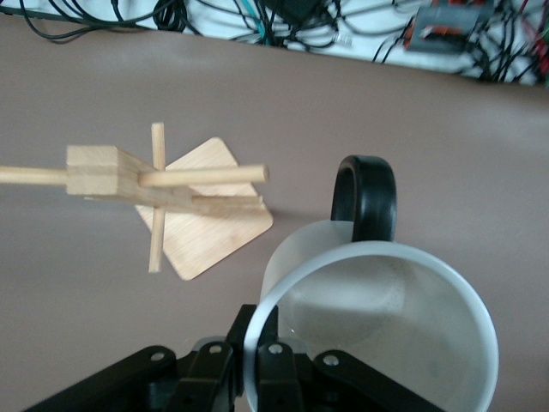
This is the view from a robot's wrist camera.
what is distance of the point at [162, 188] to the camera
Answer:
Approximately 23.6 cm
I'm trying to figure out if the point at [409, 362] or the point at [362, 147] is closer to the camera. Which?
Answer:
The point at [409, 362]
nearer the camera? the point at [272, 277] or the point at [16, 247]
Answer:
The point at [272, 277]
Compute the depth of the point at [259, 320] in camera coordinates.
Answer:
Approximately 12.4 cm
